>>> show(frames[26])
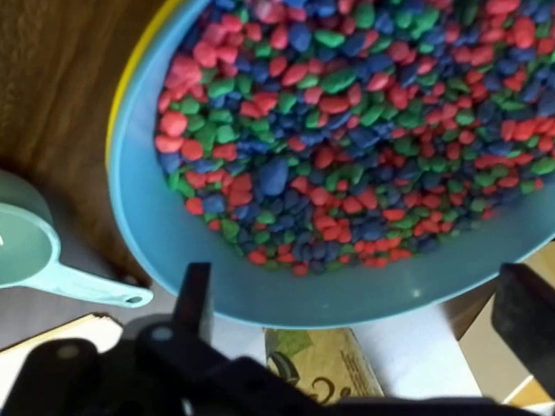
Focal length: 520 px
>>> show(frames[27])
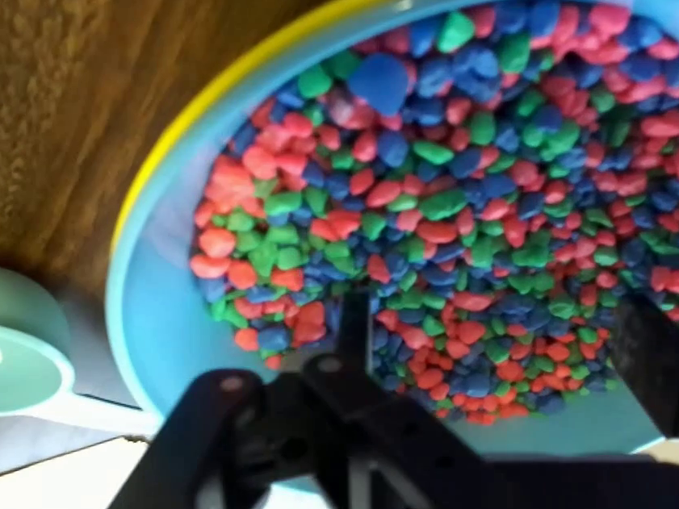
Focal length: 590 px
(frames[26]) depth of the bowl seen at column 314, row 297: 236 mm
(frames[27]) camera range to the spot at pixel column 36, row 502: 335 mm
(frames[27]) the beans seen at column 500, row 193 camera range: 143 mm
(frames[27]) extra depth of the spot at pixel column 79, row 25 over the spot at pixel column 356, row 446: 58 mm
